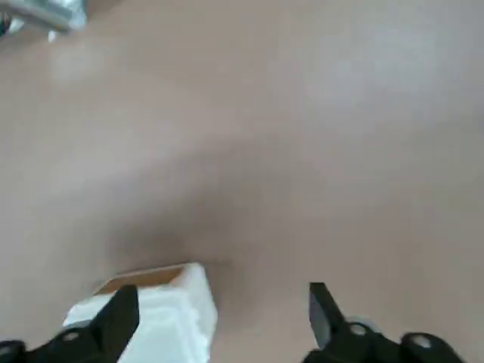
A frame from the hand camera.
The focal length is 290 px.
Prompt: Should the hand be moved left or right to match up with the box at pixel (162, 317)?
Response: left

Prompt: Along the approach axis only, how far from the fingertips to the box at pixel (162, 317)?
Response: 26.5 cm

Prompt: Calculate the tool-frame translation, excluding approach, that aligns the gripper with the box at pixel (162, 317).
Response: left 11.5 cm, down 18.1 cm

